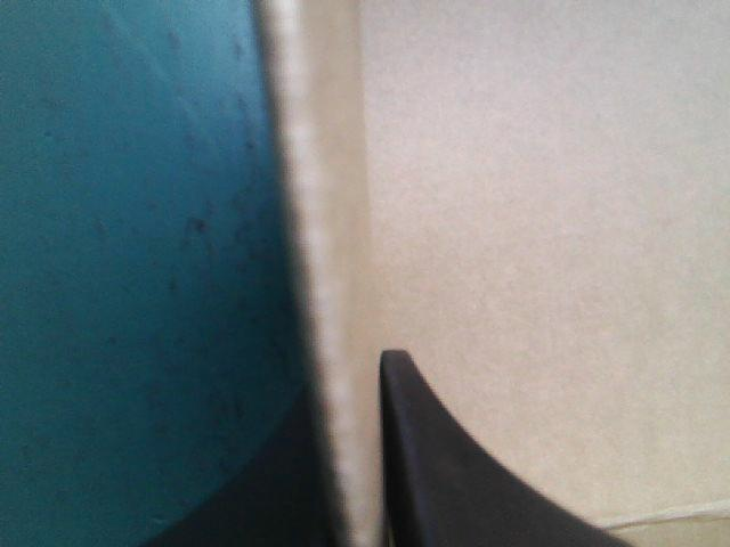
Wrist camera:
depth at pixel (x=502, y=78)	155 mm
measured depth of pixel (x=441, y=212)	160 mm
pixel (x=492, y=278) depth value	164 mm
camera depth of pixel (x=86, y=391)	171 mm
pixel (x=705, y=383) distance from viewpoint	175 mm
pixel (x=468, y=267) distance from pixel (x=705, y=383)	83 mm
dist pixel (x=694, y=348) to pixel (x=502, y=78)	100 mm
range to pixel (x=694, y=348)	172 mm
